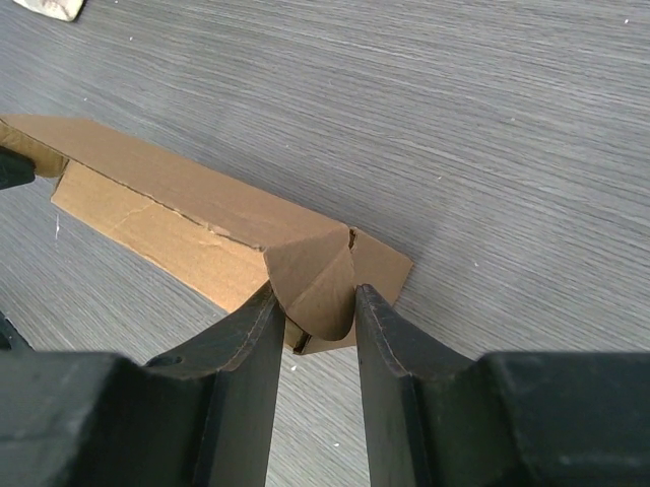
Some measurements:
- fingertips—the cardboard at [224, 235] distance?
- 42 millimetres.
